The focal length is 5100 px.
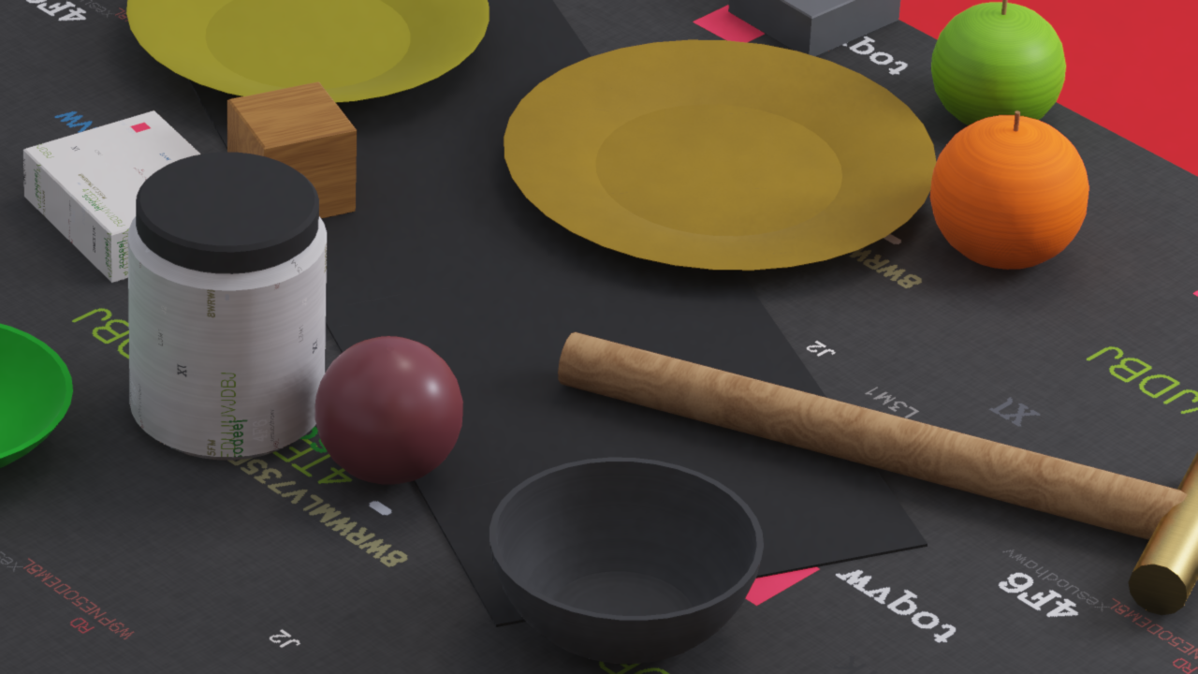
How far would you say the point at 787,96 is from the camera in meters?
2.581

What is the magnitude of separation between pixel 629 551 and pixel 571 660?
0.227 ft

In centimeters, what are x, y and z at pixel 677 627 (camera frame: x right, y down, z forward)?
(3.3, 12.3, 215.8)

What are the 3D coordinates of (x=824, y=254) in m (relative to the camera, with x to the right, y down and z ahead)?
(0.108, -0.040, 2.451)

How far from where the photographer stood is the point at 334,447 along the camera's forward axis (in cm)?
227.6

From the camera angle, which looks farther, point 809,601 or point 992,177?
point 992,177

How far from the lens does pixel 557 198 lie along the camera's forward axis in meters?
2.484

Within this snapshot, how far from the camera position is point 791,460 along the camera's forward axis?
233.2cm

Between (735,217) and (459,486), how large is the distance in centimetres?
26.1

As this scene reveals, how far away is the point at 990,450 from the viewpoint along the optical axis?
2.301 metres

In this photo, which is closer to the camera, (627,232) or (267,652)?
(267,652)

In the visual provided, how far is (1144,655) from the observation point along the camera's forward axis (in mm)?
2224

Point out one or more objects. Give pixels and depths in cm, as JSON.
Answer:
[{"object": "ball", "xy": [388, 410], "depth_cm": 226.0}, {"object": "block", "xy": [300, 139], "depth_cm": 245.3}]

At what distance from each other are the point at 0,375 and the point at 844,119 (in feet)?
1.546

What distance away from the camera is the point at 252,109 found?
8.114 feet

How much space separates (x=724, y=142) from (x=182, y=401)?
379 millimetres

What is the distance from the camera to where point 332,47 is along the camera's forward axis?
102.80 inches

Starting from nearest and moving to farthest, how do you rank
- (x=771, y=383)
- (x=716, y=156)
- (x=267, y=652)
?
1. (x=267, y=652)
2. (x=771, y=383)
3. (x=716, y=156)
